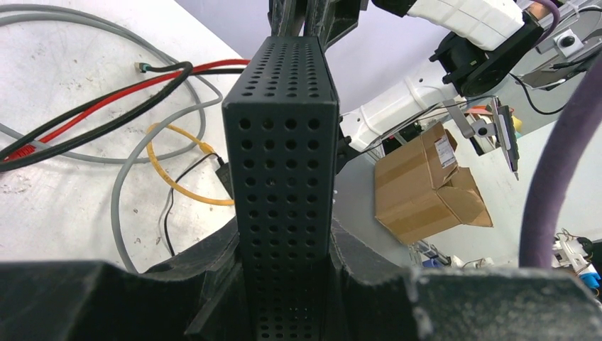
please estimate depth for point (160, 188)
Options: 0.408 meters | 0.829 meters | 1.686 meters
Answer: 0.408 meters
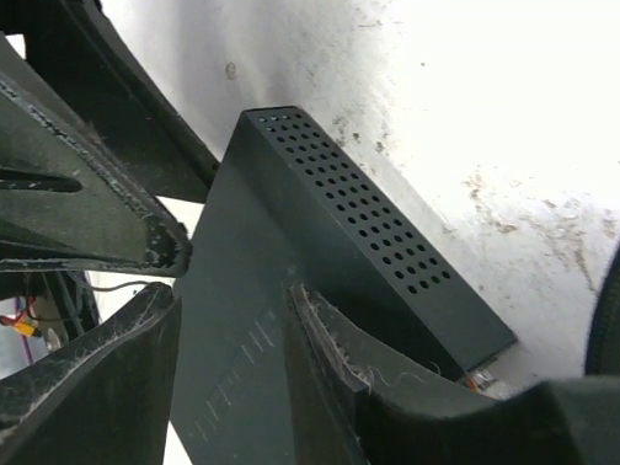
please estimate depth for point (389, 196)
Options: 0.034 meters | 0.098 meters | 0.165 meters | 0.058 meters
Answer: 0.165 meters
